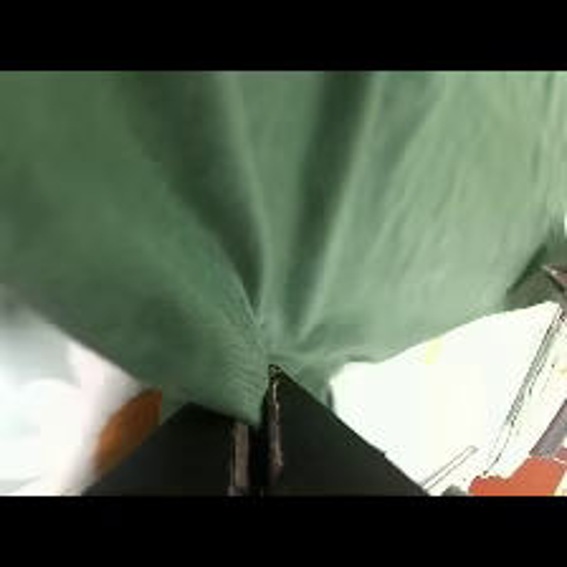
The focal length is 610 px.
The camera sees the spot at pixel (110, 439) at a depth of twenty-one centimetres.
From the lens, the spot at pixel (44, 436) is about eighteen centimetres away.
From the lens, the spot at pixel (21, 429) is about eighteen centimetres away.
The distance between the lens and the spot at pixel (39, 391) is eighteen centimetres.
